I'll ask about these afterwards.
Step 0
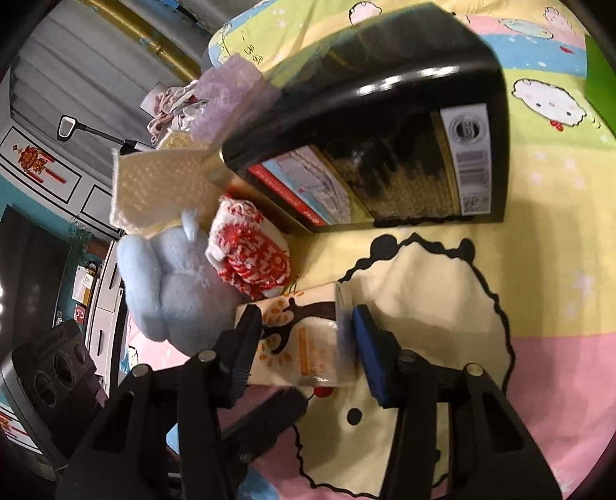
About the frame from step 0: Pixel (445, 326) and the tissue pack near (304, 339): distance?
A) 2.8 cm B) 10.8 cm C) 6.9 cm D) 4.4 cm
C
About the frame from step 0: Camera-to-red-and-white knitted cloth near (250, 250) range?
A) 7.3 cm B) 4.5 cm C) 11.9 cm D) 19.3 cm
C
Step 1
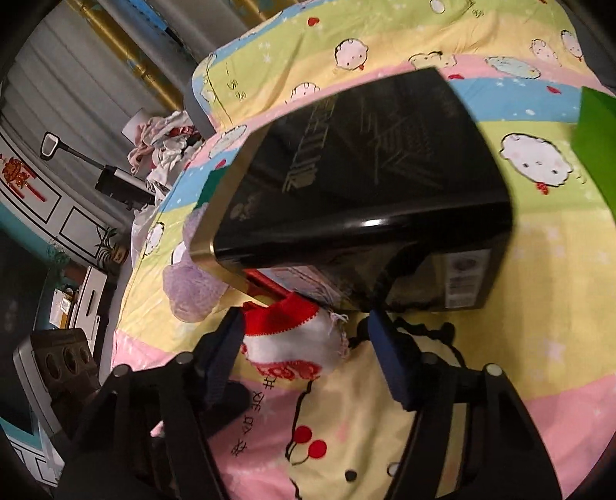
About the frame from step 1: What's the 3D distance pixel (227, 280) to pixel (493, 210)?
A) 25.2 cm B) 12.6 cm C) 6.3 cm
B
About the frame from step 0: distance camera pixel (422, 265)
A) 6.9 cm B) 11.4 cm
B
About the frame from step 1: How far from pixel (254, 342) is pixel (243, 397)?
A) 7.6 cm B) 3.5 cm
B
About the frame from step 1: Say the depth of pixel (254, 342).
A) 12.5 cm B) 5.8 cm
A
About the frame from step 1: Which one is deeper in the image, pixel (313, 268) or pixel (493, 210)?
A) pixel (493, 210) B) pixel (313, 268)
B
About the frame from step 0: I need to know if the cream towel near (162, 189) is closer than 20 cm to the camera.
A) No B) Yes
B
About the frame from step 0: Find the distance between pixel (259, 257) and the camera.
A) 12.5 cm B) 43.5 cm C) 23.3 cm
A
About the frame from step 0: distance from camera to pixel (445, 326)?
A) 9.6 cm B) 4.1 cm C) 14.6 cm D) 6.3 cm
A
